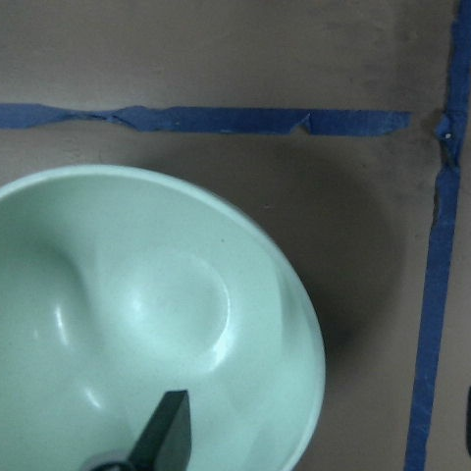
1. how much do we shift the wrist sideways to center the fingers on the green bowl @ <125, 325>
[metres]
0.087 to the left
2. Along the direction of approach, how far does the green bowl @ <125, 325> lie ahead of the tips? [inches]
1.7
